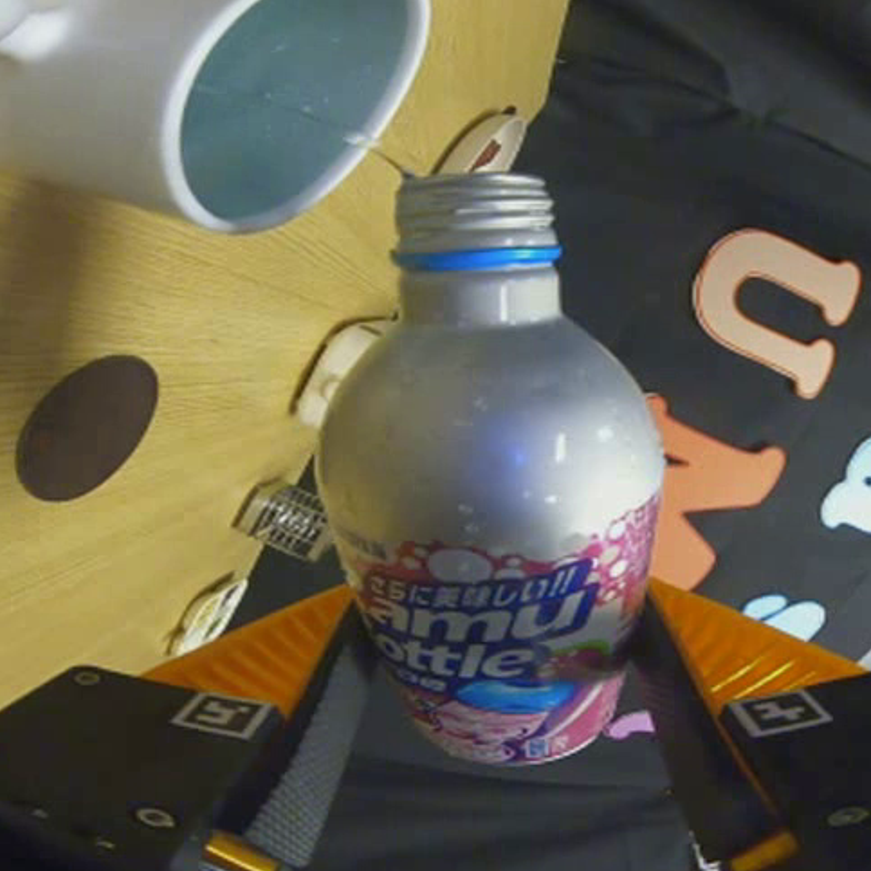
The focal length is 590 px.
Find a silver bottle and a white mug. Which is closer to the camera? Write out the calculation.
Silver bottle: pixel (493, 449), depth ≈ 8.7 cm
White mug: pixel (172, 76), depth ≈ 6.7 cm
Depths: 6.7 < 8.7
Closer: white mug
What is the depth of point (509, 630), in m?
0.10
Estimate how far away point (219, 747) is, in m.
0.06
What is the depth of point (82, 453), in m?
0.27
